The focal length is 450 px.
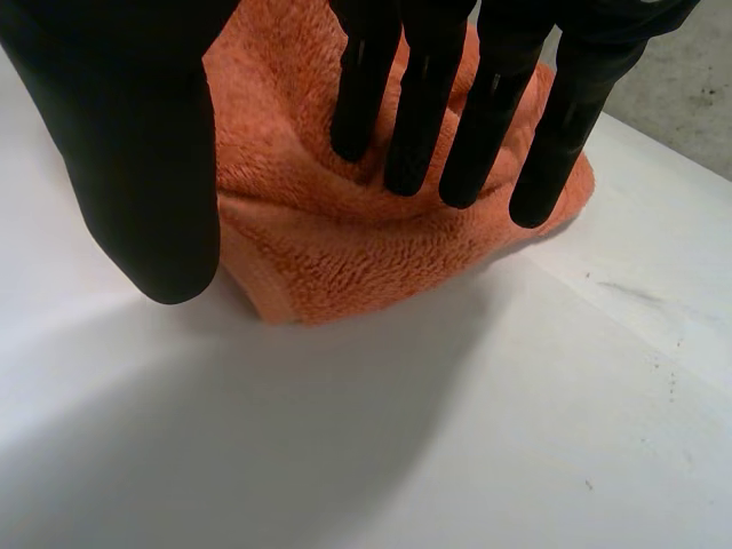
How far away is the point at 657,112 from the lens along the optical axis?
61.2cm

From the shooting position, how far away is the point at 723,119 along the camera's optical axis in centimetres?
57.2

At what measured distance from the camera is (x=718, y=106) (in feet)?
1.871

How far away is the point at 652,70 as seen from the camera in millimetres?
597

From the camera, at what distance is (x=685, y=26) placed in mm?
563

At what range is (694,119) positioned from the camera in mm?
590

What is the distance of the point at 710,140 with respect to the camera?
1.925 ft

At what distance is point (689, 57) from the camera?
571mm

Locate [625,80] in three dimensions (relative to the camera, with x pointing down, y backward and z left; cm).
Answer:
(-26.4, -62.0, -36.5)

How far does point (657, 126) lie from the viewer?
61.7 cm
